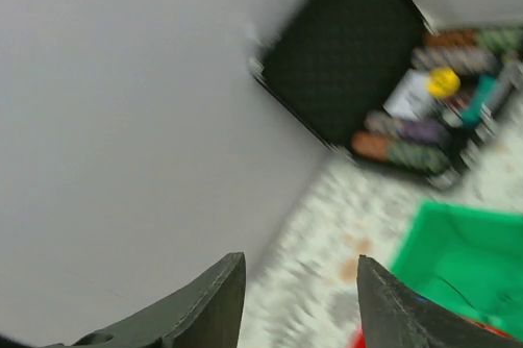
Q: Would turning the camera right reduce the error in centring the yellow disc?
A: Yes
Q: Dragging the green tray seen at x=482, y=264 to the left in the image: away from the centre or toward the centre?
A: Toward the centre
